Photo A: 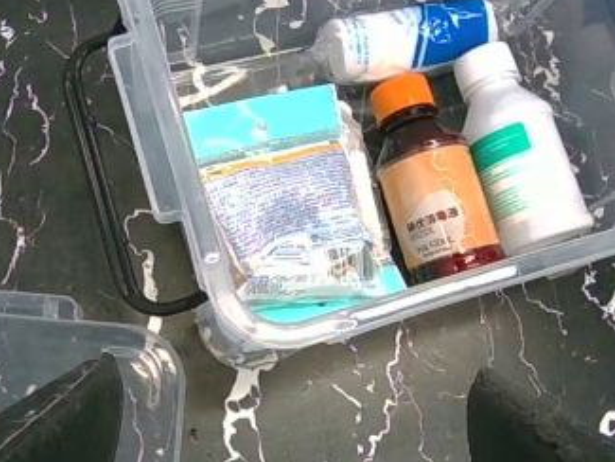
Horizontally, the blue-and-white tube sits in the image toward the right.
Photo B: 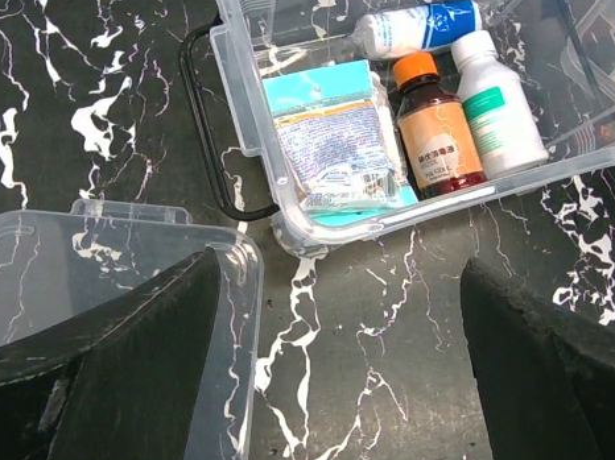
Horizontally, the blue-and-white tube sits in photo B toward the right.
